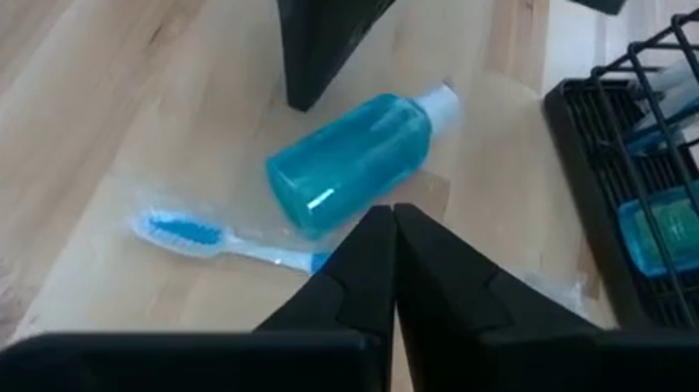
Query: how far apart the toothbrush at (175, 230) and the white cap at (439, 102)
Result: roughly 13 centimeters
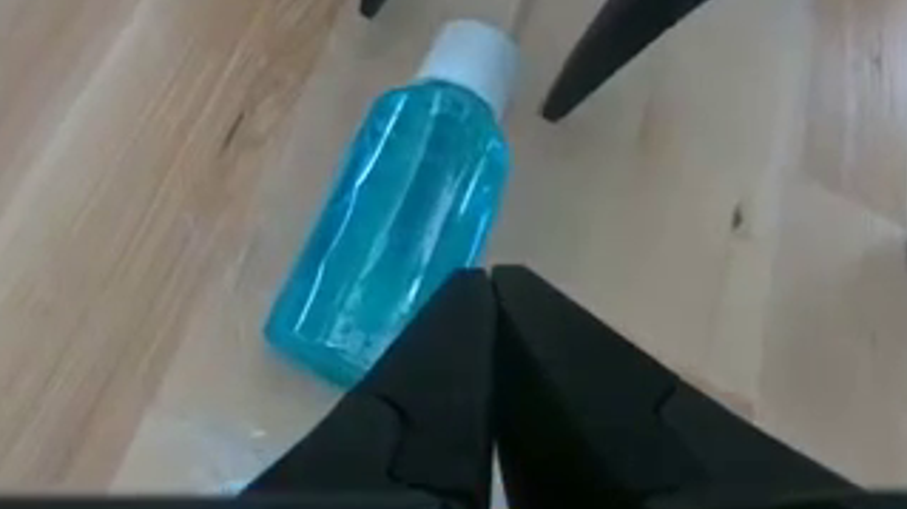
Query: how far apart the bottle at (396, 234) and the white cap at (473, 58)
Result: roughly 5 centimeters
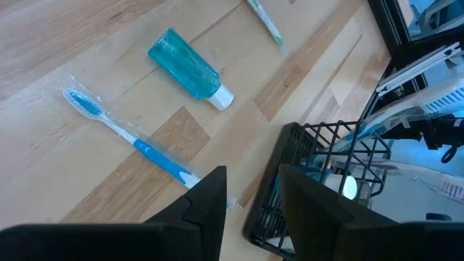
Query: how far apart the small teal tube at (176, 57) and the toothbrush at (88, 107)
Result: roughly 9 centimeters
